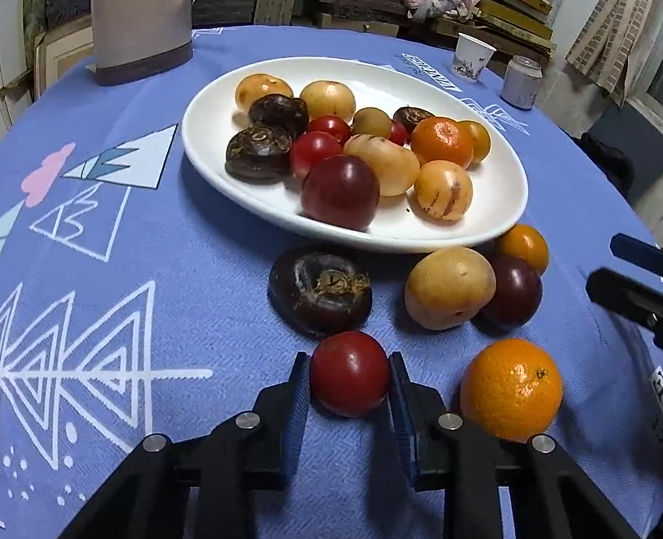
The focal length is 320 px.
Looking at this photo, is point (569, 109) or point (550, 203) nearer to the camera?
point (550, 203)

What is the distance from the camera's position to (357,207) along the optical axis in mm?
144

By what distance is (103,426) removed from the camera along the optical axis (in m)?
0.096

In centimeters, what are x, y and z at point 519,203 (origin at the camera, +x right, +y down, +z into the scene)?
(12.2, -4.4, 17.5)

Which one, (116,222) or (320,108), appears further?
(320,108)

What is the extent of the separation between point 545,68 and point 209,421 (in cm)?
201.2

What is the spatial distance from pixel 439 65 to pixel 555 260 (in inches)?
18.86

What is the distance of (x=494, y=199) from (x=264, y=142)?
0.160m

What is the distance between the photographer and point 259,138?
17.2cm

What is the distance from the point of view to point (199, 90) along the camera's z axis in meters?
0.279

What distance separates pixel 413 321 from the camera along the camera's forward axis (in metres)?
0.151

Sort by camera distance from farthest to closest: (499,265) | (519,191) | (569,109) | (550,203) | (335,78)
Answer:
(569,109)
(335,78)
(550,203)
(519,191)
(499,265)

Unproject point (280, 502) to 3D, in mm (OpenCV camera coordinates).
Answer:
(-21, 87, 94)

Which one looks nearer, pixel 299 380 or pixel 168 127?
pixel 299 380

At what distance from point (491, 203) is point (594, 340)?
0.127 m

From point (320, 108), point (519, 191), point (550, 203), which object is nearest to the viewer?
point (519, 191)

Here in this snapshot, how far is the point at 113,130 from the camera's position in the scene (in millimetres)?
223

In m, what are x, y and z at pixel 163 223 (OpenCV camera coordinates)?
(-0.100, -0.028, 0.166)

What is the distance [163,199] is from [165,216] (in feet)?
0.052

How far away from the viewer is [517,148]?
311 millimetres

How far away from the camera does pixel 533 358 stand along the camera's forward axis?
0.342 ft

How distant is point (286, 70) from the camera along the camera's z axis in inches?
10.12

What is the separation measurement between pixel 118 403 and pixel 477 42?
0.624 meters
